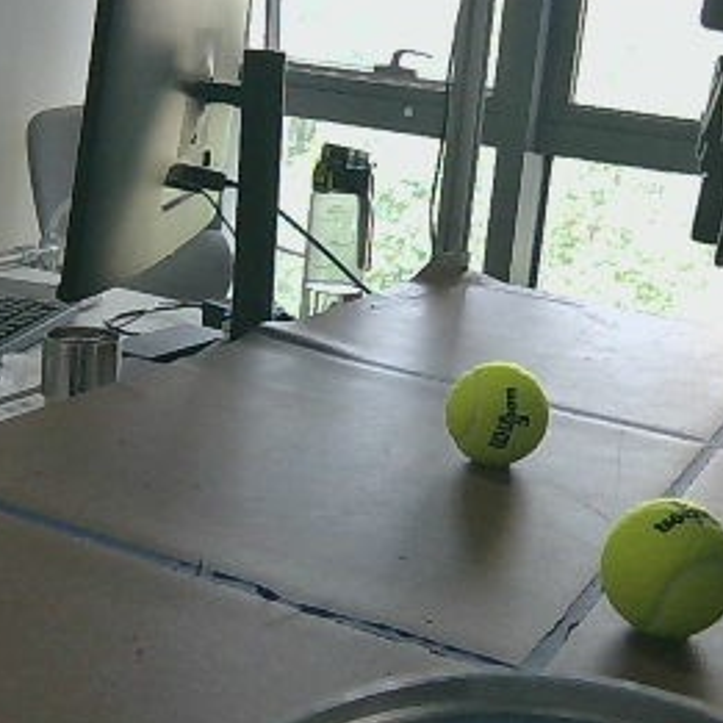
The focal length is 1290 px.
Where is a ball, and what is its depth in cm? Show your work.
Position in the image: (668, 569)
Opposite edges: (621, 519), (719, 617)
Span in the image = √((719 − 621)² + (617 − 519)²) = 139 px
Real span ≈ 6.5 cm
Distance from the camera = focal length × real span ÷ span in the image = 1290 × 6.5 ÷ 139 = 60.3 cm
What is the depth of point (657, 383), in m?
1.102
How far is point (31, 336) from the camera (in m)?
1.343
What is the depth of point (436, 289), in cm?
136.4
